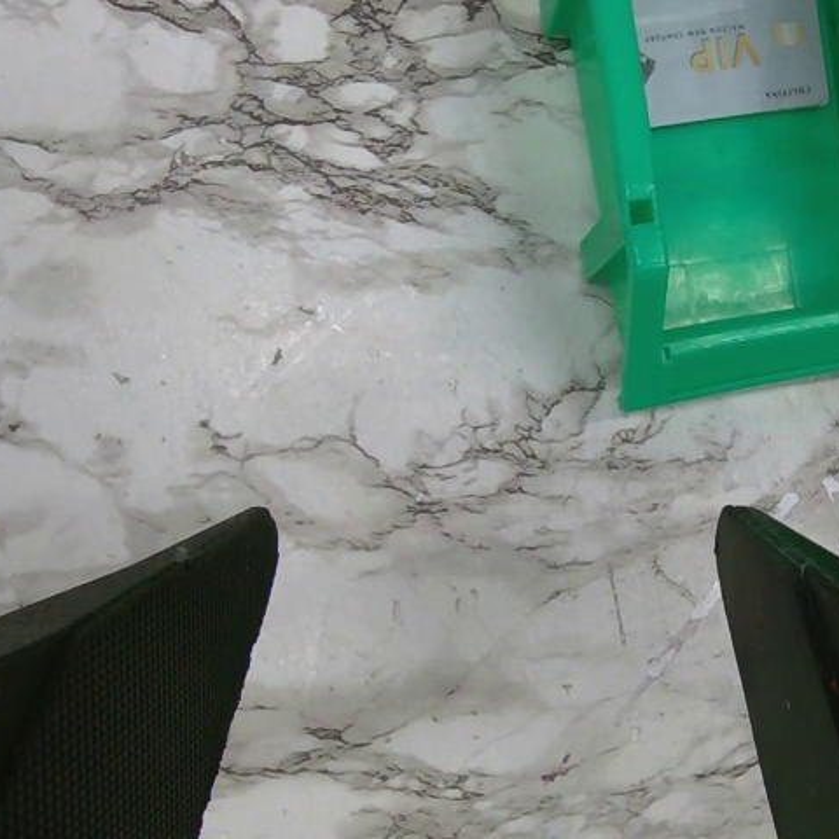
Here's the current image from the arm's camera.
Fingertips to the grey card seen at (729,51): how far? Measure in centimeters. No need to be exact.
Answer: Around 22 cm, I'd say.
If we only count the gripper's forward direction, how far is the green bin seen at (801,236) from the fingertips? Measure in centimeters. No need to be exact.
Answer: Around 16 cm to go.
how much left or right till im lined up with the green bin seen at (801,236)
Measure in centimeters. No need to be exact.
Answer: Looks like 11 cm right.
